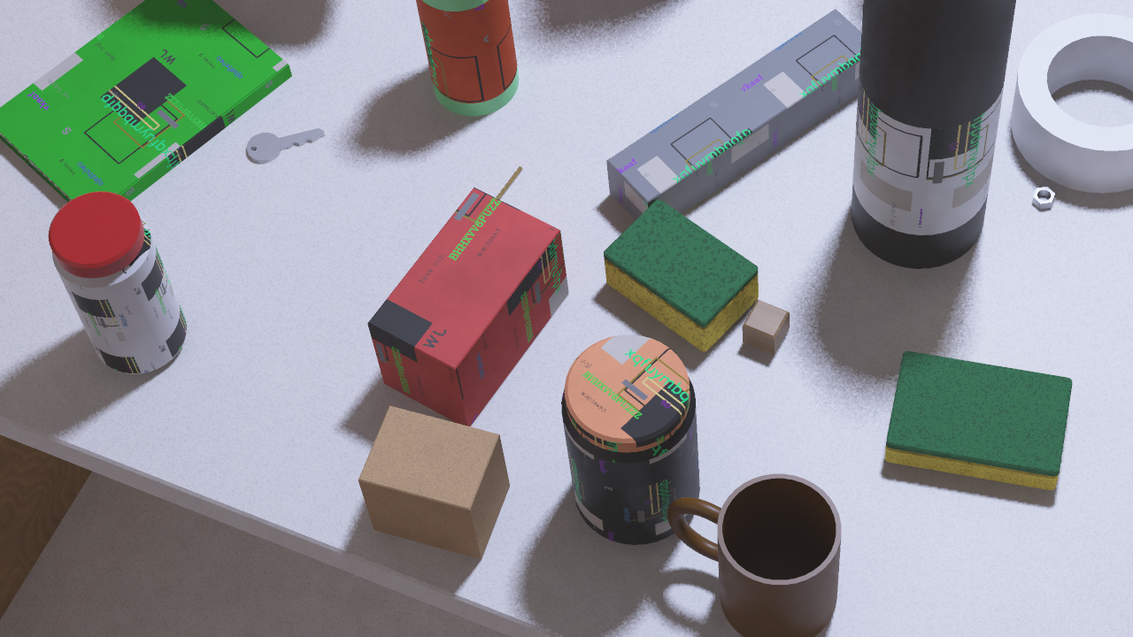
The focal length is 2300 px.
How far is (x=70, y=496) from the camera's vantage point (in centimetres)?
229.0

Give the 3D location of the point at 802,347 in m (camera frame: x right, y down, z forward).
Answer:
(0.152, 0.019, 1.487)

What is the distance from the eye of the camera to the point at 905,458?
4.683 feet

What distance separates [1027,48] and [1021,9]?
8.7 cm

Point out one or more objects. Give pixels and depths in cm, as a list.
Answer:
- box (435, 481): 137.7 cm
- jar (630, 437): 131.0 cm

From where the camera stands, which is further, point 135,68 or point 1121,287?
point 135,68

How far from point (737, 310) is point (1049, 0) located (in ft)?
1.126

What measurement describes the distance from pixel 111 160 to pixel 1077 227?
65.7cm

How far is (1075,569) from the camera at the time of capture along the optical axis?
1.392 metres

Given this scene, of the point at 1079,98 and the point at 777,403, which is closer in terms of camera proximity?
the point at 777,403

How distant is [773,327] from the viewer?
1.470 m

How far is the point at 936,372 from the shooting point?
1441mm

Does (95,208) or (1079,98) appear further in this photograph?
(1079,98)

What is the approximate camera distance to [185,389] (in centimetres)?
150.4

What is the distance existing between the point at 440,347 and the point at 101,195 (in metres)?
0.231

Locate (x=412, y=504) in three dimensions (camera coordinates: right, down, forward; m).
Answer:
(-0.093, 0.112, 1.386)

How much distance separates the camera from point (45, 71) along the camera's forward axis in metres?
1.653

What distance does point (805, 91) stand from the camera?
154.5cm
